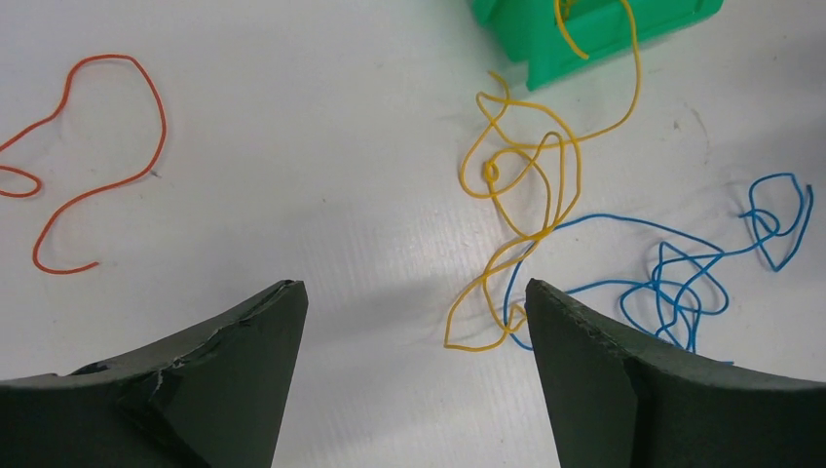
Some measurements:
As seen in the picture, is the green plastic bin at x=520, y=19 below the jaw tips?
no
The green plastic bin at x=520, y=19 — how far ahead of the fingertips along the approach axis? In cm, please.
14.2
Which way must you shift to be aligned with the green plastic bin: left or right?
right
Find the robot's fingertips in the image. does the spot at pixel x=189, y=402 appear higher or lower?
lower
